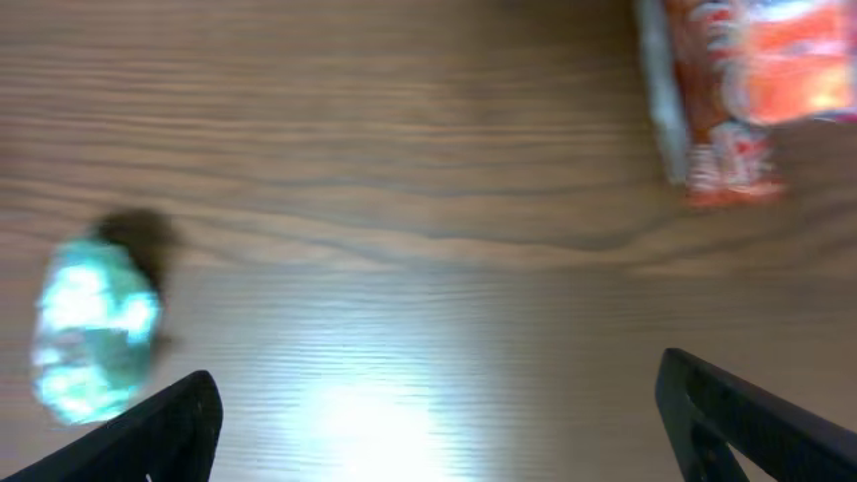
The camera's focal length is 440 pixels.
[request] Approach-axis distance from fingertips to the teal packet located at (93,334), please. Give it in inches. Format: JSON
[reply] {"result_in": 5.2}
[request] How far forward is the orange-red packet located at (743,81), measured from the fingertips along where the gripper points? Give it in inches. Format: JSON
[reply] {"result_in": 6.2}
[request] To aim at the orange-red packet located at (743,81), where should the TCP go, across and up or down? Give it in inches. Format: JSON Count right and down as positive.
[reply] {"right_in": 6.3, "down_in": -2.1}
[request] Tell me whether the teal packet located at (93,334) is left or right of the end effector. Format: JSON
[reply] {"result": "left"}
